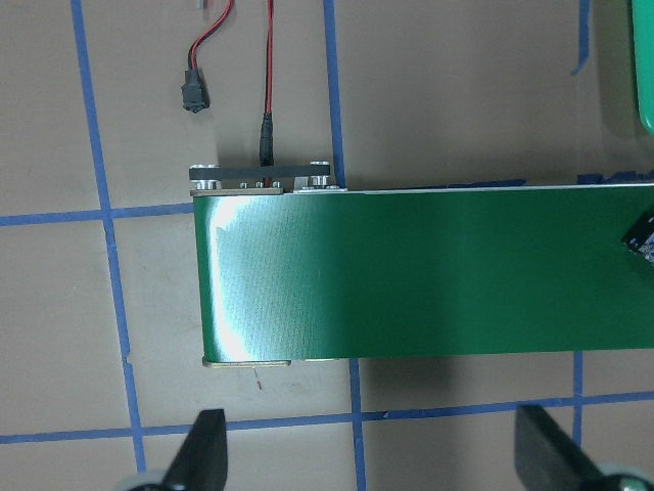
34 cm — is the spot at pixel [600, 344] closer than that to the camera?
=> No.
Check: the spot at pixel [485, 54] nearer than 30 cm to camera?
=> No.
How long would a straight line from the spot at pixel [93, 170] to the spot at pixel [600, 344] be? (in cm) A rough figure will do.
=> 51 cm.
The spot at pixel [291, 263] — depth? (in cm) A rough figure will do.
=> 41 cm.
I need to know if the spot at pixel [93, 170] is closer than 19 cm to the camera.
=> No.
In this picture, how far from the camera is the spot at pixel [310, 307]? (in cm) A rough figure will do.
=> 42 cm.
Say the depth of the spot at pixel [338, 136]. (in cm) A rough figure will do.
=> 47 cm.
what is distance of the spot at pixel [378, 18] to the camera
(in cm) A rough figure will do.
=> 45 cm.
